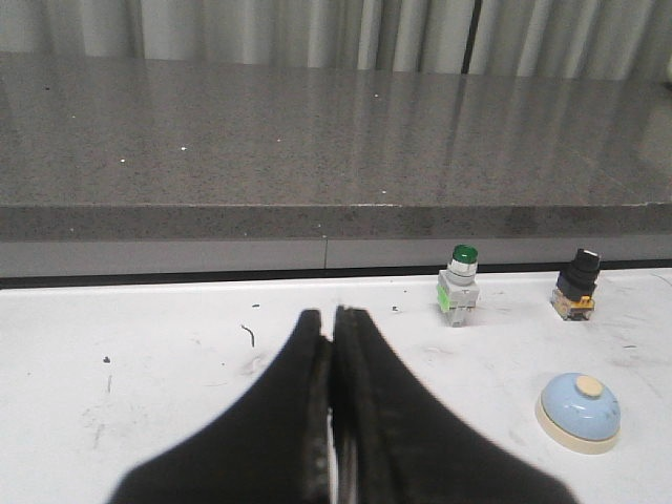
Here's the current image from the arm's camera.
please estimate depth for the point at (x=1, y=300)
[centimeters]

51.3 cm

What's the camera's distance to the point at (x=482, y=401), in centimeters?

44.3 cm

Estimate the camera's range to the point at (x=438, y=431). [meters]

0.071 m

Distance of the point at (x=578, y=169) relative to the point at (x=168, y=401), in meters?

0.564 m

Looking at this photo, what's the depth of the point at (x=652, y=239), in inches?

25.2 in

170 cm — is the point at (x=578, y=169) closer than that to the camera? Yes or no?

yes

